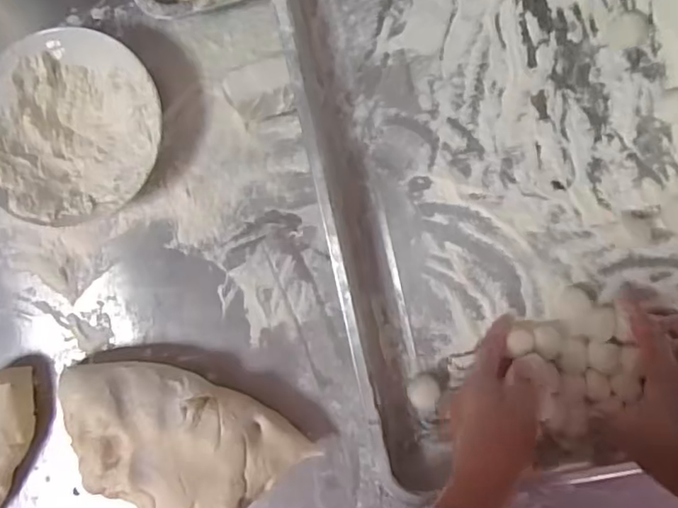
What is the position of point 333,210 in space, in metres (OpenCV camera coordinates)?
(-0.005, -0.034, 0.444)

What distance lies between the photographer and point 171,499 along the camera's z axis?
17.70 inches

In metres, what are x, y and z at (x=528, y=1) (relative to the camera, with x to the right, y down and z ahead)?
(0.155, -0.206, 0.470)

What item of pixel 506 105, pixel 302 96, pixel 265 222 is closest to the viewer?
pixel 302 96

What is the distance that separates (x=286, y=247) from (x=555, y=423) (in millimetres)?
275

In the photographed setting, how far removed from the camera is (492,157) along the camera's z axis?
0.48m

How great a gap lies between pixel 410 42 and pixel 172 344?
1.134 ft

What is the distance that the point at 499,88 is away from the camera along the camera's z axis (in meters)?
0.48

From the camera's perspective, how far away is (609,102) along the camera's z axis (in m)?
0.48

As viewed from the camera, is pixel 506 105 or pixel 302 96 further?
pixel 506 105

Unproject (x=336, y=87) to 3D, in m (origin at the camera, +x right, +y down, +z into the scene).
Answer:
(-0.003, -0.140, 0.476)

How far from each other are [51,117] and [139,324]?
8.29 inches

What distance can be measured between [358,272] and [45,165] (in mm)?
307

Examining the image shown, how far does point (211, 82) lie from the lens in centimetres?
53.3

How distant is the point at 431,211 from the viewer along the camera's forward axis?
487mm

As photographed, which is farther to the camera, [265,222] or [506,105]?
[265,222]

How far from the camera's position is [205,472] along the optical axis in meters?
0.45

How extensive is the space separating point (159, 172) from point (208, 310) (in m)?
0.14

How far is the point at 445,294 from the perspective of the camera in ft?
1.63

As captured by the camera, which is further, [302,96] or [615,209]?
[615,209]

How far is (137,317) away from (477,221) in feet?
1.06

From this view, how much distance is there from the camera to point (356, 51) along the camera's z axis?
1.554 feet

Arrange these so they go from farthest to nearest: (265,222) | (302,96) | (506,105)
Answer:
(265,222) > (506,105) > (302,96)
